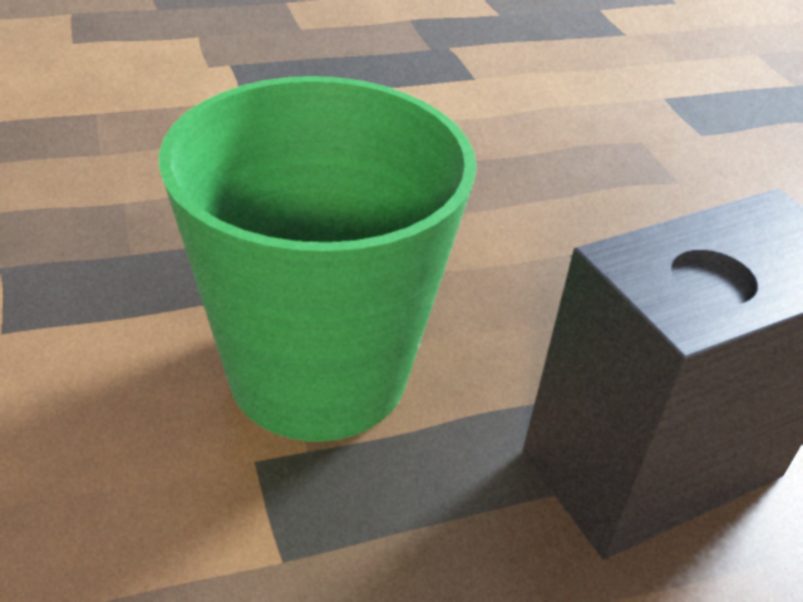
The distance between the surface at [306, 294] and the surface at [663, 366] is 8.4 centimetres.
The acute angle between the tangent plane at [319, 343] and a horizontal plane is 82°.
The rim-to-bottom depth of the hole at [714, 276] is 0.4 centimetres.
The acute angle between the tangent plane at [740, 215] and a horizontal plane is 0°.
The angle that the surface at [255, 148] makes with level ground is 81°.
